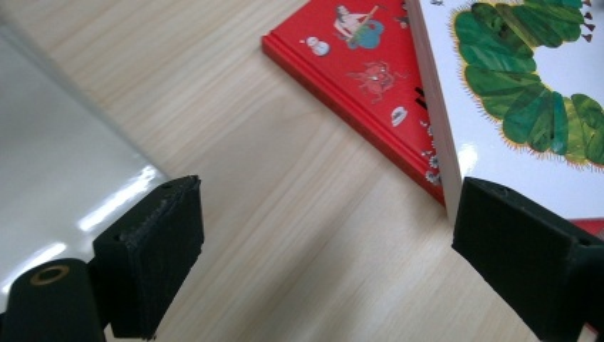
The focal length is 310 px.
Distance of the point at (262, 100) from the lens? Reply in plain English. I'd say 17.1 centimeters.
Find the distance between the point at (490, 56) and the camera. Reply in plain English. Around 16.7 centimeters.
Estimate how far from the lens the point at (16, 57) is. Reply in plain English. Looks like 15.9 centimeters.
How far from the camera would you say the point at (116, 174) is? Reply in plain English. Close to 14.8 centimeters.
